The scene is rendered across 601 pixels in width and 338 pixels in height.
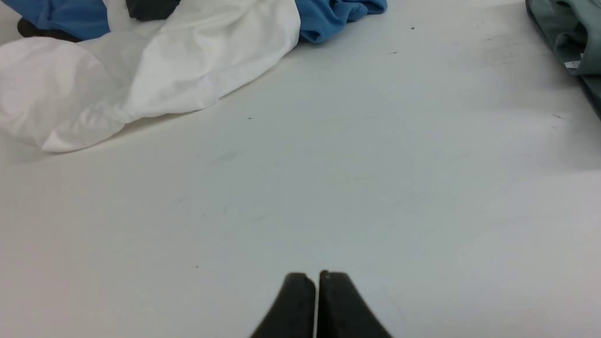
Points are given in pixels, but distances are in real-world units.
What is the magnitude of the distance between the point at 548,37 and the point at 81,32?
443 mm

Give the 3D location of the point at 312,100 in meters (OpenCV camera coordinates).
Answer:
(0.010, -0.055, 0.420)

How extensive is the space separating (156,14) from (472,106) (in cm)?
30.8

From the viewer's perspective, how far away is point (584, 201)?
0.960 feet

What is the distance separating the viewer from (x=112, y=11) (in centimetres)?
54.6

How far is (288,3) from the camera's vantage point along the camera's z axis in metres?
0.482

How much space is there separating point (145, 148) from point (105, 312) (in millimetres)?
151

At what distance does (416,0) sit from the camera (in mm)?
535

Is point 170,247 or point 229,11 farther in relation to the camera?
point 229,11

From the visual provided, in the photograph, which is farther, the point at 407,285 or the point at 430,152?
the point at 430,152

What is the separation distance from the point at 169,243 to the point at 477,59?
281 millimetres

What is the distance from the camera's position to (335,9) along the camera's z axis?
19.95 inches

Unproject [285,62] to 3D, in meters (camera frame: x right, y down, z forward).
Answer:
(-0.014, -0.096, 0.476)

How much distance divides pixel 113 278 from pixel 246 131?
0.488 ft

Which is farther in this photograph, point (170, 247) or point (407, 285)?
point (170, 247)

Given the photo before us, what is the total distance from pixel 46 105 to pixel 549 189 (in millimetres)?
412

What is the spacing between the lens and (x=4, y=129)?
45.2 centimetres

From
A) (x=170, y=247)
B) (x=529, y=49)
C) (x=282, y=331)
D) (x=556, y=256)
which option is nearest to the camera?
(x=282, y=331)

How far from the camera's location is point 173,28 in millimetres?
453

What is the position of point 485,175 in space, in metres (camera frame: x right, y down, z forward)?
(0.113, 0.004, 0.322)

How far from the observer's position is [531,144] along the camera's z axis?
33.7cm

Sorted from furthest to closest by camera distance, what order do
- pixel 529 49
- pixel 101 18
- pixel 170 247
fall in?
pixel 101 18 > pixel 529 49 > pixel 170 247

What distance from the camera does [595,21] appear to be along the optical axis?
1.187 feet
